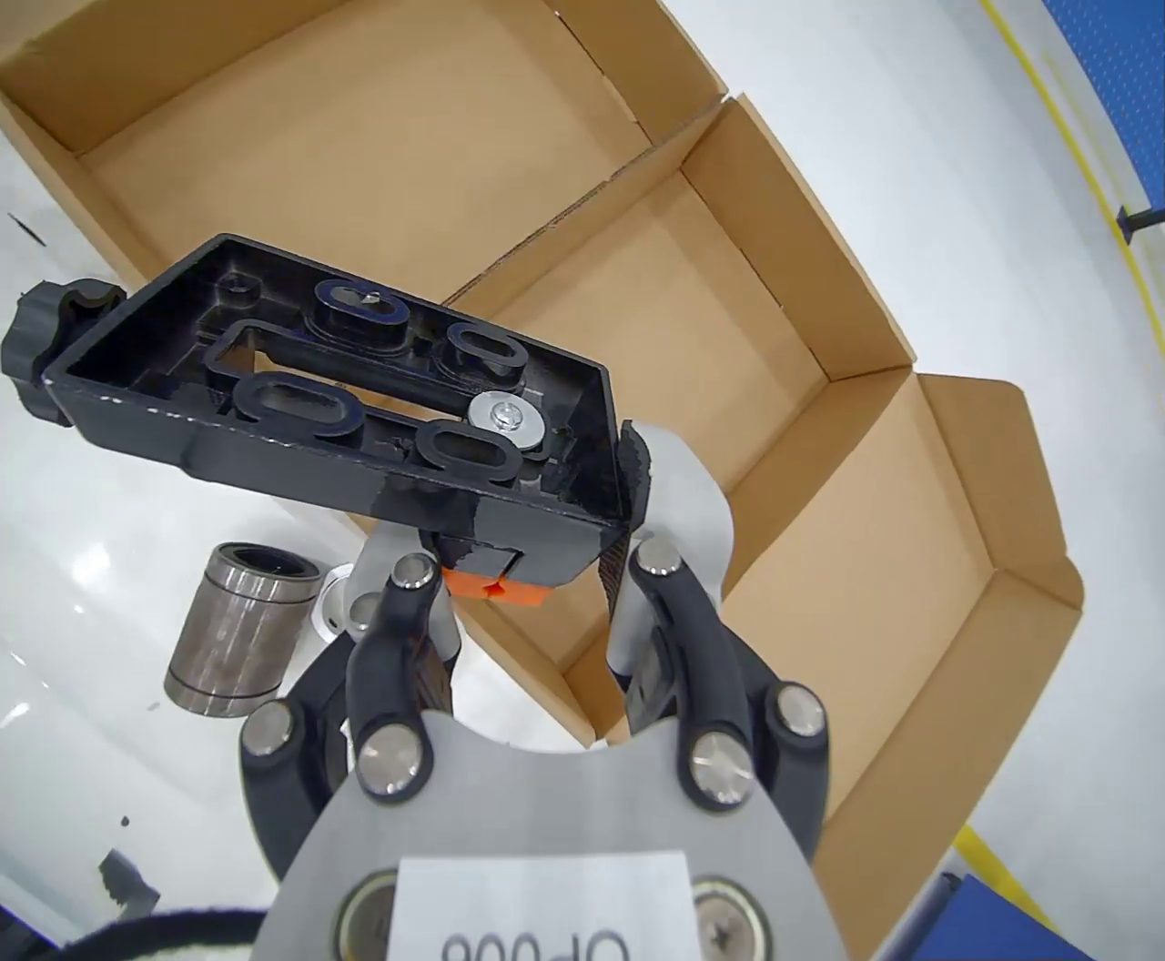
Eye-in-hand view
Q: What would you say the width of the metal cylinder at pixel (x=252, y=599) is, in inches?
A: Around 1.9 in
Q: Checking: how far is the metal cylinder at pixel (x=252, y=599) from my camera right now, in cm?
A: Around 19.5 cm
